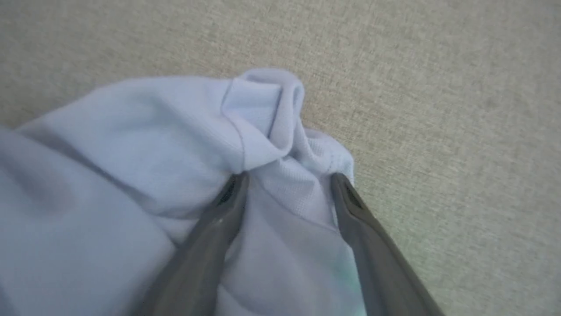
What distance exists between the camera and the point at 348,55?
0.316 feet

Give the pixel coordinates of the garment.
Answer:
(132, 153)

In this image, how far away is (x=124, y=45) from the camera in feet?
0.312

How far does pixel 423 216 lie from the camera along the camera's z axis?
0.301 ft

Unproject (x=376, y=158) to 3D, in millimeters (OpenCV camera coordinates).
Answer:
(41, 1, 93)

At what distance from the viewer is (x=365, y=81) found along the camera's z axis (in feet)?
0.313

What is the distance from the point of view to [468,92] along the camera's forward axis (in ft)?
0.313

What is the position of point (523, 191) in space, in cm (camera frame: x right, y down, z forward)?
(11.0, 1.6, 9.2)

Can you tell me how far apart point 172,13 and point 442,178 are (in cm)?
14.1

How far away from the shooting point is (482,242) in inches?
3.57

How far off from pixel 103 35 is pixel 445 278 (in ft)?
0.614

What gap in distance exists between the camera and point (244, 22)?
96 millimetres

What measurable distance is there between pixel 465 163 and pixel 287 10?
105 millimetres

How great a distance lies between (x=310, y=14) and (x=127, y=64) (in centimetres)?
8.6

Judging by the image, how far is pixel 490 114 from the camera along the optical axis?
95 mm
